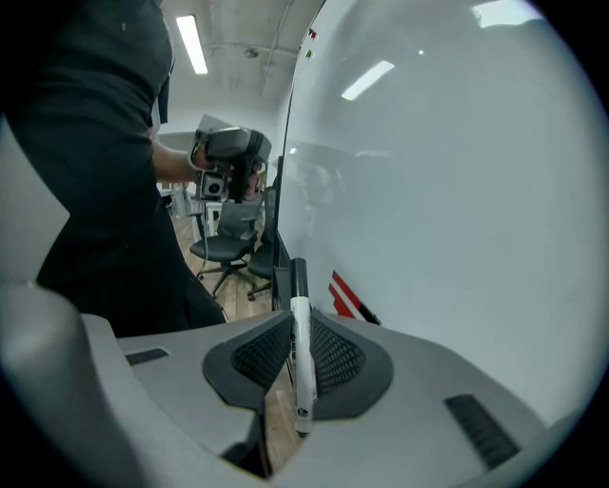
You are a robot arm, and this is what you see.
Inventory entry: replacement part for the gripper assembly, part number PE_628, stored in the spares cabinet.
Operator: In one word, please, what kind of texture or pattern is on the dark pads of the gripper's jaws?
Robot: Grid
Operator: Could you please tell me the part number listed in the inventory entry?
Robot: The part number listed is PE_628.
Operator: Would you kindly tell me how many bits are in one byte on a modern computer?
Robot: There are eight bits in one byte.
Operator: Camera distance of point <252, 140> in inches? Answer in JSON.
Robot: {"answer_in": 5.1}
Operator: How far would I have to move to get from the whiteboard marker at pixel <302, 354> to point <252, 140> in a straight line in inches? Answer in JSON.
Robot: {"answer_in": 8.1}
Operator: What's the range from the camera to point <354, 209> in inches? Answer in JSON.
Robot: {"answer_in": 5.9}
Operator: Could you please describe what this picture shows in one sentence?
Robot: A gripper holds a white marker with a black end beside a large glossy whiteboard, while a person in dark clothing stands on the left holding a device, with office chairs behind.
